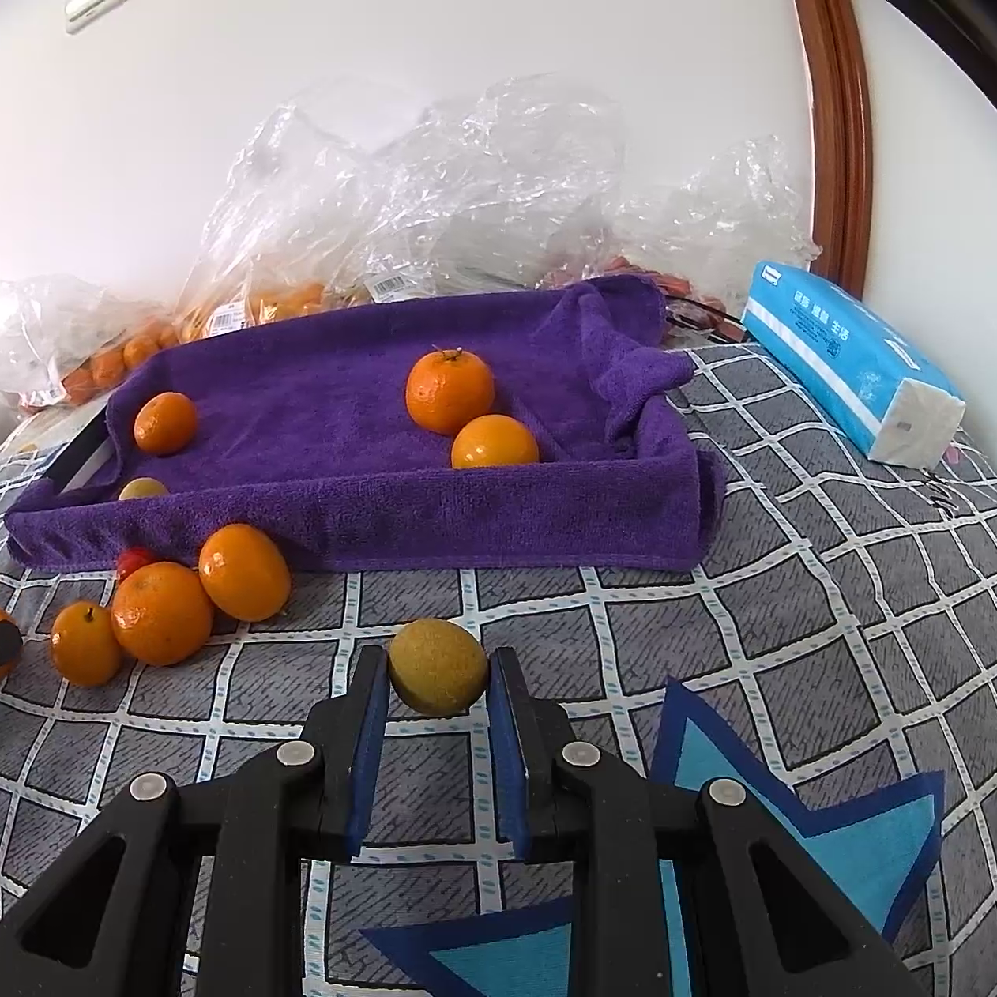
Does the small yellow-brown fruit near [439, 668] measure less than 0.5 inches from side to side?
Answer: No
Could you figure out which of the shallow tray near [349, 521] and the big orange near [450, 390] is farther away?
Answer: The big orange
Tell me how far into the scene the small yellow-brown fruit near [439, 668] sits, measured from the camera.
Answer: Approximately 4.2 inches
